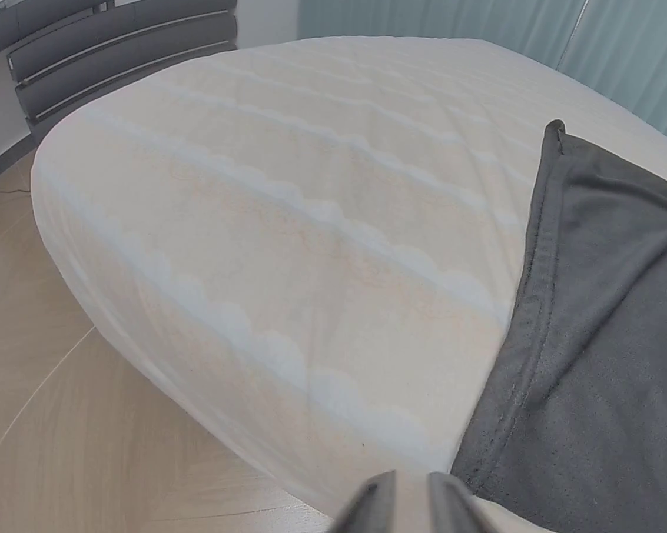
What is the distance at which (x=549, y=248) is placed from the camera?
6.25 inches

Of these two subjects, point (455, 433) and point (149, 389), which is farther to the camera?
point (149, 389)

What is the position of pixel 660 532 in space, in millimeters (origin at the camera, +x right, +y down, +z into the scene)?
(138, 114, 49)

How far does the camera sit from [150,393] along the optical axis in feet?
1.69

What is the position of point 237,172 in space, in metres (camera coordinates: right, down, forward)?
(-0.062, -0.061, 0.199)

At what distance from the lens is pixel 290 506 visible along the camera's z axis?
0.39 metres

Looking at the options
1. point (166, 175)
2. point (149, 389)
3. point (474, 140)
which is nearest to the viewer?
point (166, 175)

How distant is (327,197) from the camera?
0.596ft

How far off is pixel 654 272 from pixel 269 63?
48.5 centimetres

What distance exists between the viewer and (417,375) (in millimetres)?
113

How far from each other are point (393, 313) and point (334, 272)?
0.113 ft

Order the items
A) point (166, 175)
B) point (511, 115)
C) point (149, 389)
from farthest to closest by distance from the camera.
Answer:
1. point (149, 389)
2. point (511, 115)
3. point (166, 175)

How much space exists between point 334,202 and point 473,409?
0.13 meters

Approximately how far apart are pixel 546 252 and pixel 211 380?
199 millimetres

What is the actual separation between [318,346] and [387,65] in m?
0.46

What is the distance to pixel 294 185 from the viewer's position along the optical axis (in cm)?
18.9

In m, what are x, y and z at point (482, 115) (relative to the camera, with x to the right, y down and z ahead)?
(0.158, -0.180, 0.310)

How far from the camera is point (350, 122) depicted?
25.8cm

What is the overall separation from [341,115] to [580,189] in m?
0.22

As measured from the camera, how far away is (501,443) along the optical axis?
0.296 feet

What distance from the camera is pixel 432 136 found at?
25.2 centimetres

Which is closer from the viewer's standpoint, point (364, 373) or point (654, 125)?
point (364, 373)

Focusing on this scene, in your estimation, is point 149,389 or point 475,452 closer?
point 475,452
